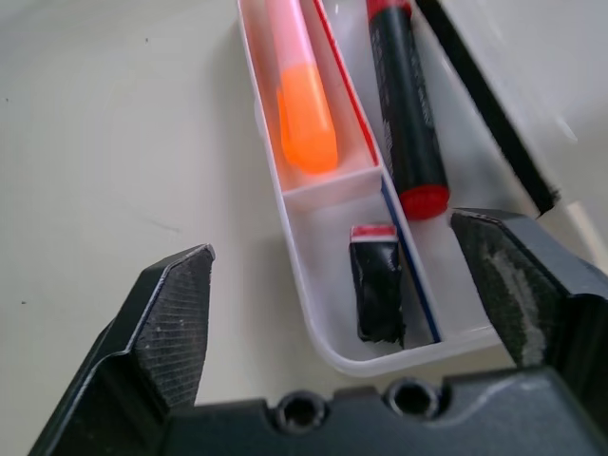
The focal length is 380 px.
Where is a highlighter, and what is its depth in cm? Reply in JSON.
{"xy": [309, 144], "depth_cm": 13.1}
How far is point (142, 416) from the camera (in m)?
0.065
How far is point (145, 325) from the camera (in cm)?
6.5
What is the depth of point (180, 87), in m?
0.177
